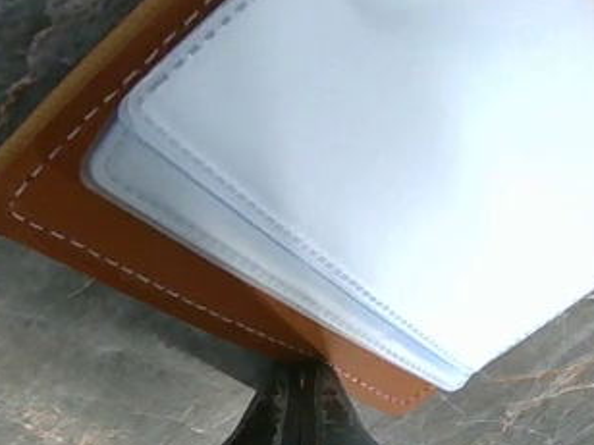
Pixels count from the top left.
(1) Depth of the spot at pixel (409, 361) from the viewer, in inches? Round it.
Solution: 5
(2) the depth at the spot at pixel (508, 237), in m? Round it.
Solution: 0.12
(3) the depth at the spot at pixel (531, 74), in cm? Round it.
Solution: 10
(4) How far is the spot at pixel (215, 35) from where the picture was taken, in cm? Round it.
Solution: 8
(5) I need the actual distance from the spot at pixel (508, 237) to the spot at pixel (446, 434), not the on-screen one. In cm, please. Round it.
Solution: 8
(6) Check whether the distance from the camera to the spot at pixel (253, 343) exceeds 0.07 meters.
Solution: Yep.
